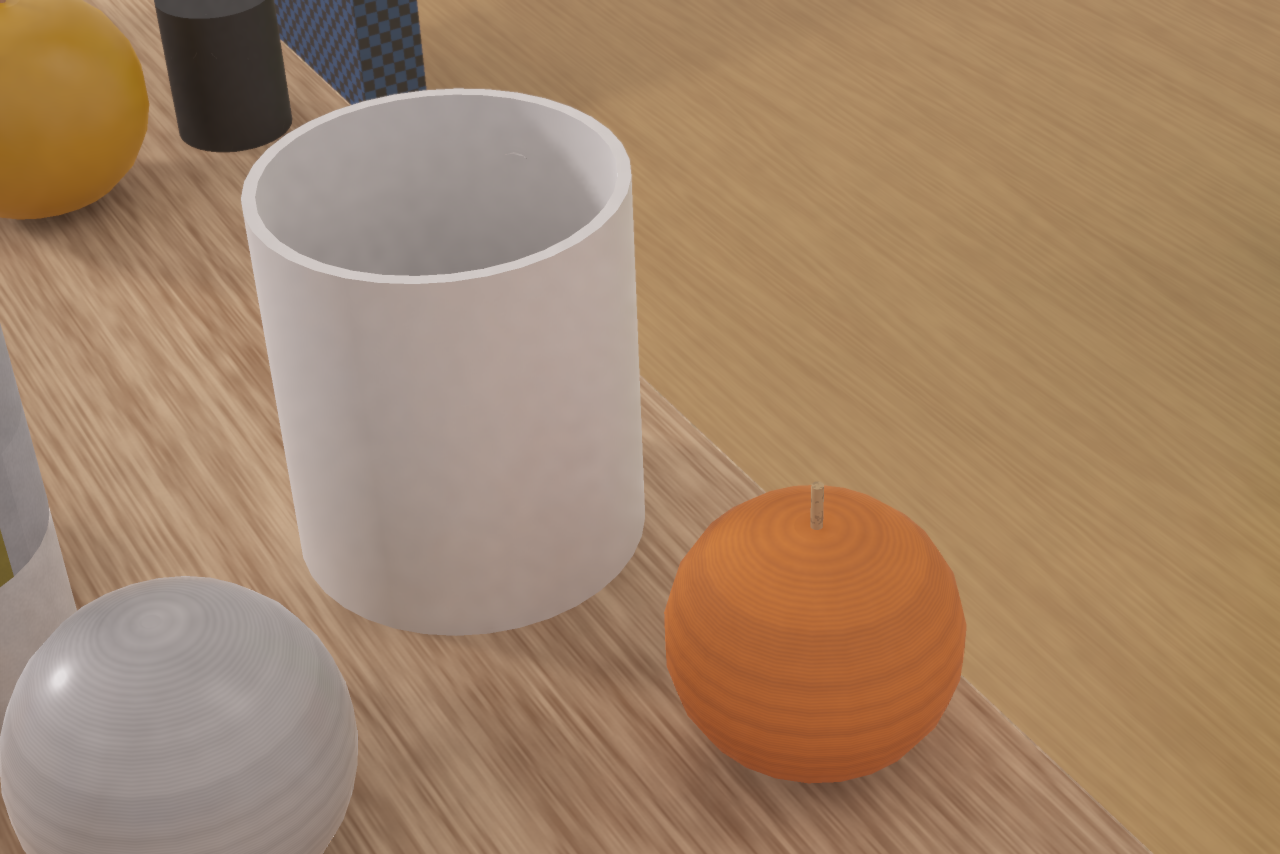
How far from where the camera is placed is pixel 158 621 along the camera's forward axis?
0.363 meters

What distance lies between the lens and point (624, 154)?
43.9 cm

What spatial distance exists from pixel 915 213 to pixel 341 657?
58.73 inches

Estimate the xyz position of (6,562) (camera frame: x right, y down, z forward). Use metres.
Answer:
(-0.130, 0.028, 0.413)

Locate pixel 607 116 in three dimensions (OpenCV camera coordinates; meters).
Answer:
(-0.033, -0.319, 2.059)

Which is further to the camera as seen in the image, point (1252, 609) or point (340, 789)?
point (1252, 609)

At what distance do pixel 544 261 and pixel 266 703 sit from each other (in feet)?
0.348

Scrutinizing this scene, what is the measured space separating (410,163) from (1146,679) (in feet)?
3.342

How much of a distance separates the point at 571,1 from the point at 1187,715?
4.060 ft

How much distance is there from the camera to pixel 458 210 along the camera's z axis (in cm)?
48.2

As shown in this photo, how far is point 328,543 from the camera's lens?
1.494 feet

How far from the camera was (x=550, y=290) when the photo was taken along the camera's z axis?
41.0cm

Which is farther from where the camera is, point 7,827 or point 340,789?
point 7,827

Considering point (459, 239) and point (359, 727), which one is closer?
point (359, 727)

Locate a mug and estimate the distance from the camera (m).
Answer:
(455, 380), 0.414 m

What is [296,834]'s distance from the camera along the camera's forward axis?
0.365 m

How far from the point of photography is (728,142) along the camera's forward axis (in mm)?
2007

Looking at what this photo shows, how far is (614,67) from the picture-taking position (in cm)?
214.8
